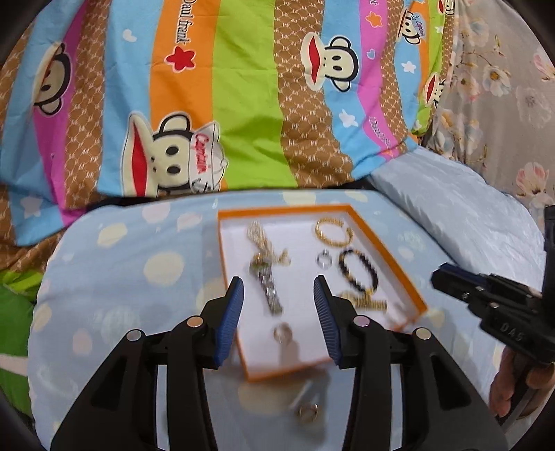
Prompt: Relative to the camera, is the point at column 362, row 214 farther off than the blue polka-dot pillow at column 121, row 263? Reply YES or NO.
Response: YES

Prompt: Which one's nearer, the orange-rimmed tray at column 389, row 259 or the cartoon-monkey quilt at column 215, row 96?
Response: the orange-rimmed tray

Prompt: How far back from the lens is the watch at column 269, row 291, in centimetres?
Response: about 21.5 centimetres

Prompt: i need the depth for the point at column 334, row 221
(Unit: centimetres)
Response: about 32.9 centimetres

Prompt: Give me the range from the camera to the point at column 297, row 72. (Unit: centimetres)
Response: about 41.9 centimetres

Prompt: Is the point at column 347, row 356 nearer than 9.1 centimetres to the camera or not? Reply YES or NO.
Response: YES

